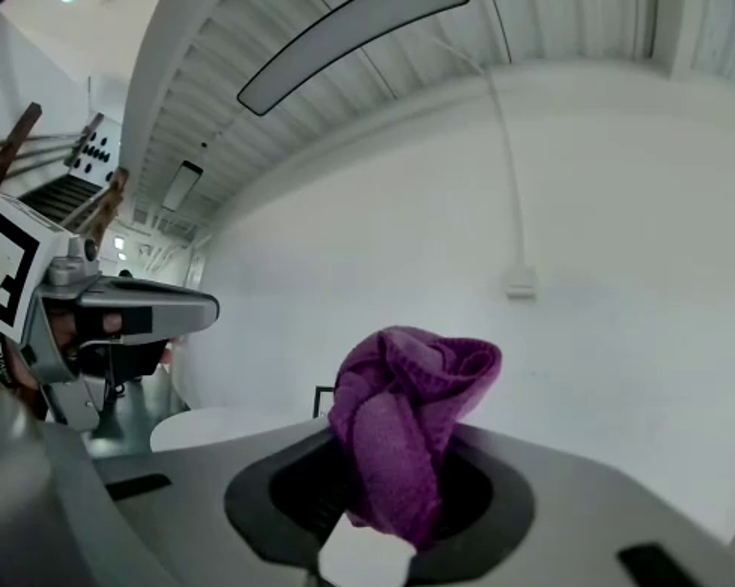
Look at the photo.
depth reading for the spot at pixel (462,317) (cm) ... 67.0
farther from lens, the spot at pixel (409,168) or the spot at pixel (292,260) ... spot at pixel (292,260)
camera depth of the spot at pixel (248,362) (cm) ... 132.4
